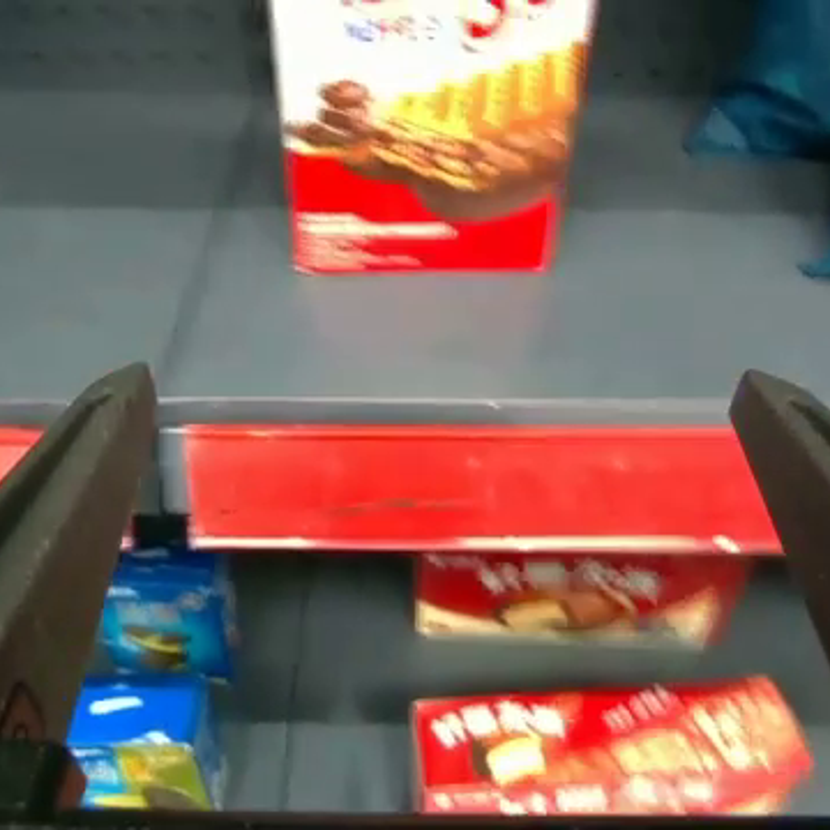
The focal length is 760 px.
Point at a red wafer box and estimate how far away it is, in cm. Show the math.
Location: (688, 750)
Edges: (419, 755), (806, 744)
Apparent size = √((806 - 419)² + (755 - 744)²) = 387 px
Actual size ≈ 25.6 cm
Distance from the camera = focal length · actual size / apparent size = 760 · 25.6 / 387 = 50.3 cm
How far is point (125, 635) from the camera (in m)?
0.593
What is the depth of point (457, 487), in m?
0.254
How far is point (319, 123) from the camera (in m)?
0.274
